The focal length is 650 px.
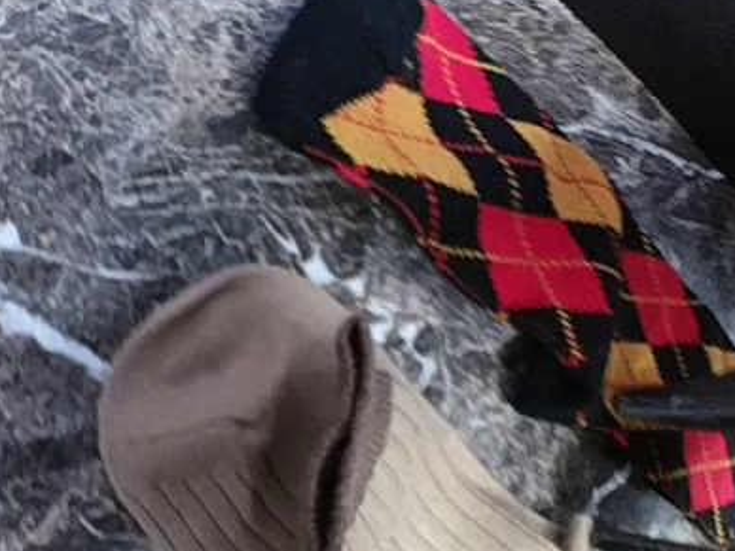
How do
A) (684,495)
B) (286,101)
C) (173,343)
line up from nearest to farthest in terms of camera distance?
(173,343) → (286,101) → (684,495)

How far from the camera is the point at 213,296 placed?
5.77 inches

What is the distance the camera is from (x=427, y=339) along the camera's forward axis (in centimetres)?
18.2

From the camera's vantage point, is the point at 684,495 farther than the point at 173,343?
Yes

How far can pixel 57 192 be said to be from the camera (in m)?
0.139

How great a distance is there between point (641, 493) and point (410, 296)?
0.123 metres

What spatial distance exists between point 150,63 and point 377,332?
0.093 meters

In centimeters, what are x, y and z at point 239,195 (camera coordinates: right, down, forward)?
(-3.2, -2.0, 16.1)

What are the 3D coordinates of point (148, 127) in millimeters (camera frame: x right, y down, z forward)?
(-54, -37, 152)

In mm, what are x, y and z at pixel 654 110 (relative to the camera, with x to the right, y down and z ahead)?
(125, -70, 258)

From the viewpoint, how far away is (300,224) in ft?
0.552

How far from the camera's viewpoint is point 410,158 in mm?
175

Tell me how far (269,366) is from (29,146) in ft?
0.253

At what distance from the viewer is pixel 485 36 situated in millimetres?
213

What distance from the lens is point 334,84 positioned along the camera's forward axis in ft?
0.545

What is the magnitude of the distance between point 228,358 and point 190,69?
0.249 ft

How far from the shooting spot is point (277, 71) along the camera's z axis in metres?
0.161

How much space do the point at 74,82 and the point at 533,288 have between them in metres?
0.140

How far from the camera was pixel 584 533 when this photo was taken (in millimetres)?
194

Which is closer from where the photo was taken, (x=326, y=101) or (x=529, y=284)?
(x=326, y=101)

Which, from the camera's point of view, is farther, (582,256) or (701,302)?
(701,302)

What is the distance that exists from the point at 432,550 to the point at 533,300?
0.254 ft

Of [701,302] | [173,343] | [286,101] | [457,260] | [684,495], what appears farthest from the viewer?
[701,302]
